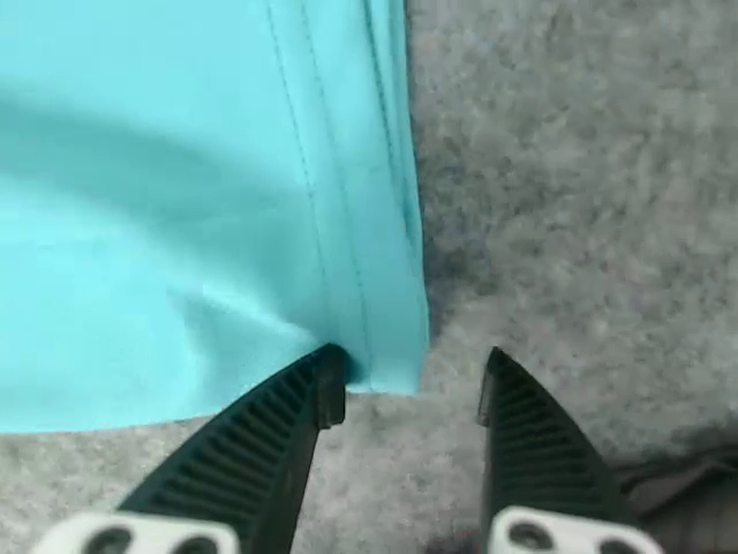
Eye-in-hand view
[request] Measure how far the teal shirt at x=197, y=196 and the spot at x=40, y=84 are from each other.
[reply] 38 millimetres
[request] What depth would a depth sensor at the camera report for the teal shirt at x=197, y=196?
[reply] 119 millimetres
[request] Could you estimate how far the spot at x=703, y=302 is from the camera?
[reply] 128 millimetres
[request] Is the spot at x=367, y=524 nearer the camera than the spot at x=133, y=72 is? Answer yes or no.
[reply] no
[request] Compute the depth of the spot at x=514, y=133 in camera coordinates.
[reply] 113 millimetres
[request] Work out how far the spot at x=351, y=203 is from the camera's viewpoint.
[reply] 113 millimetres
